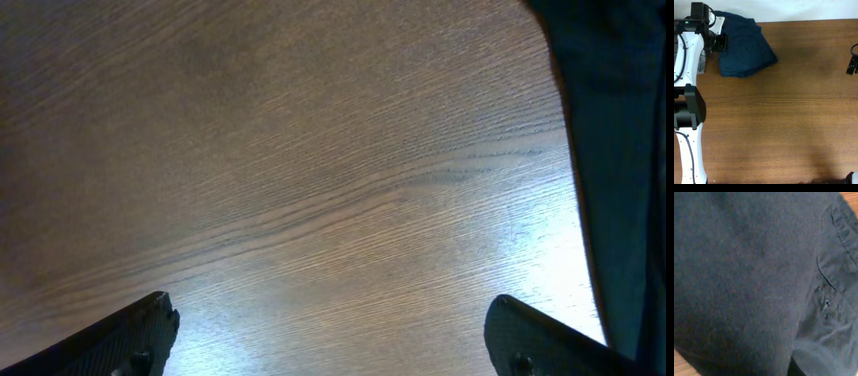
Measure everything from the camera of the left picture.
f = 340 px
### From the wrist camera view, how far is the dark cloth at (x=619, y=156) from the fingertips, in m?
About 0.224 m

